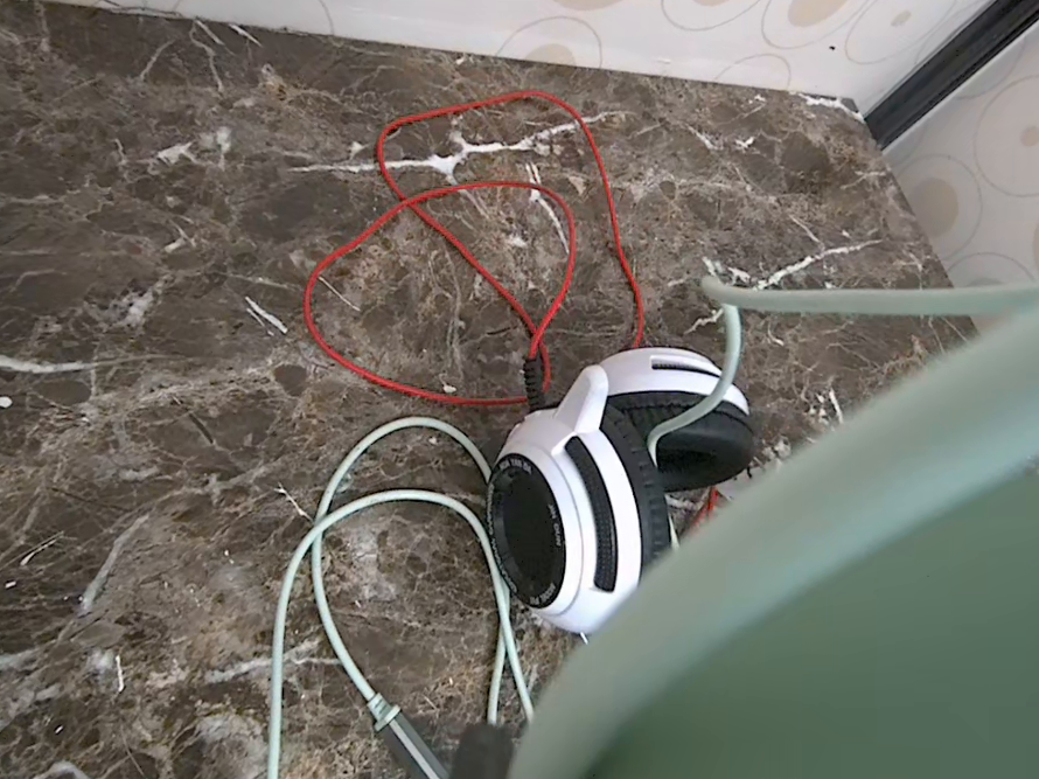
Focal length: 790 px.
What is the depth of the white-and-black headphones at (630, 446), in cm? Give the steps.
True size: about 14.2 cm
Opposite edges: (508, 581), (709, 361)
Apparent size = sqrt((709 - 508)^2 + (581 - 361)^2) = 298 px
Distance = focal length * true size / apparent size = 790 * 14.2 / 298 = 37.6 cm
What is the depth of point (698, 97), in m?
0.680
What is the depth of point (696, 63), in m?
0.684
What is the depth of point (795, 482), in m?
0.067
